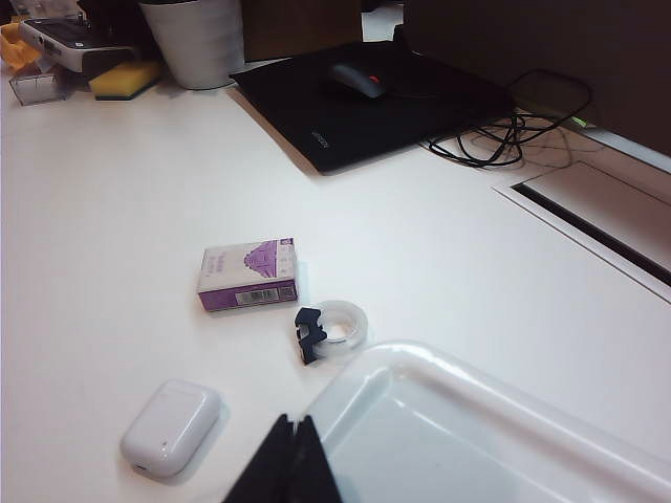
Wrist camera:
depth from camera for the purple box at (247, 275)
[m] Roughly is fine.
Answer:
0.36 meters.
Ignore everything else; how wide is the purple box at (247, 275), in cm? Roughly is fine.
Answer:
8 centimeters.
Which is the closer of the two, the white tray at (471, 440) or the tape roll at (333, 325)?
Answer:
The white tray.
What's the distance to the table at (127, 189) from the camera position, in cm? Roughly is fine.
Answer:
54 centimeters.
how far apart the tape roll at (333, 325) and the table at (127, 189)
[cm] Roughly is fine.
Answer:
34 centimeters.
